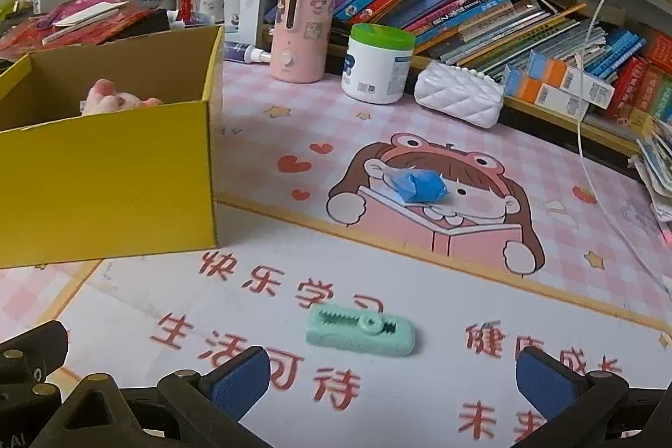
[request] Which way should I push the pink canister to get it farther from the white quilted pouch: left or right, from the camera's view?
[reply] left
[request] Hauling the pink canister over to the white quilted pouch, which side of the pink canister is the trailing side, left or right?
[reply] left
[request] If they were exactly equal in size, which would fill more of the frame: the green lid or the mint green toothed toy?
[reply] the mint green toothed toy
[request] Treating the picture as a map oriented with south at the top, which is further south: the mint green toothed toy or the pink canister?
[reply] the pink canister
[request] To photograph it on a seamless paper sweep, which of the white quilted pouch or the mint green toothed toy would need the shorter sheet?
[reply] the mint green toothed toy
